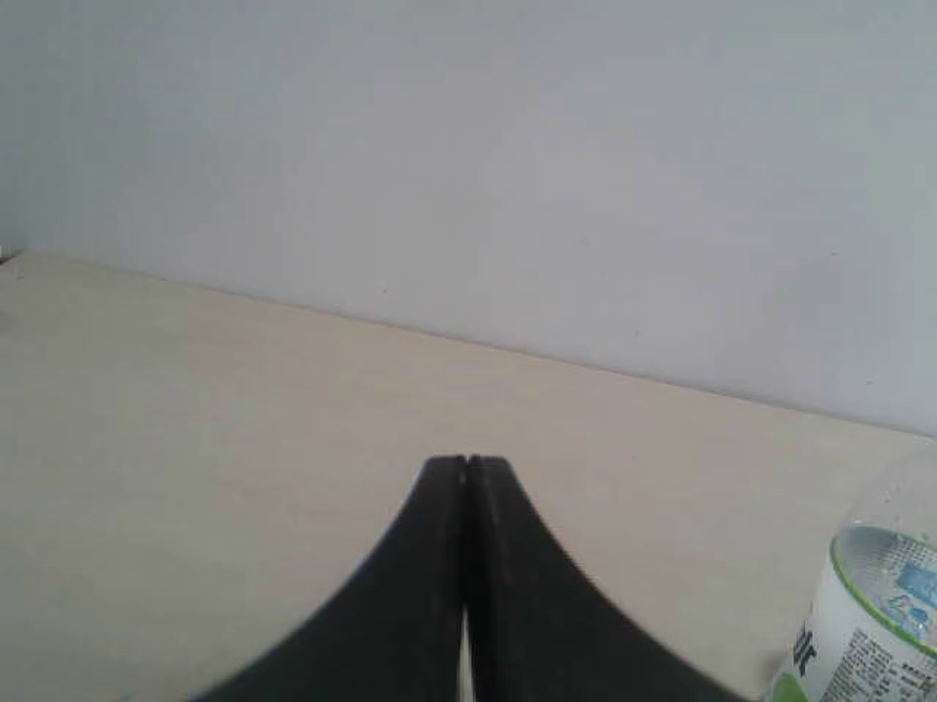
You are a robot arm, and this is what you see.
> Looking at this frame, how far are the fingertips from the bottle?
20.5 cm.
